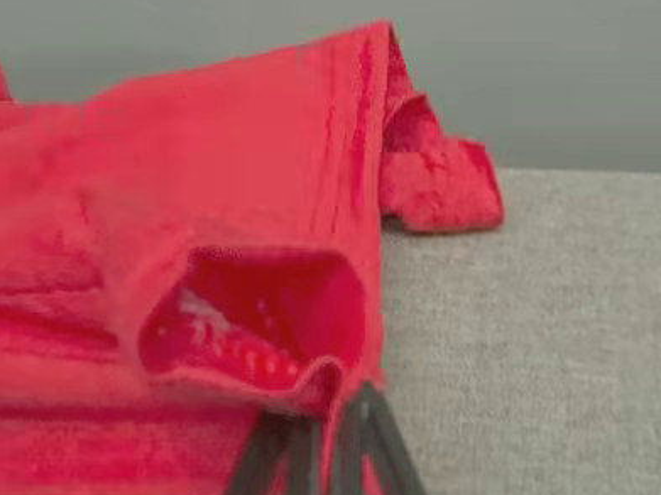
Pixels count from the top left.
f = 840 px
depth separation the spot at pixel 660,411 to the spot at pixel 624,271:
27 mm
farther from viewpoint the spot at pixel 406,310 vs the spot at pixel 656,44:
the spot at pixel 656,44
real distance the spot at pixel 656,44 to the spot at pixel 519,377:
250 mm
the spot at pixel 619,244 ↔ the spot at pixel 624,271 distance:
8 mm
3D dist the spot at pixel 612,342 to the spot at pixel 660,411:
18 mm
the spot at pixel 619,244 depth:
196 mm
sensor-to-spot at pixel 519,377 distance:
171 mm
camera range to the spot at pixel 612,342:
176 mm
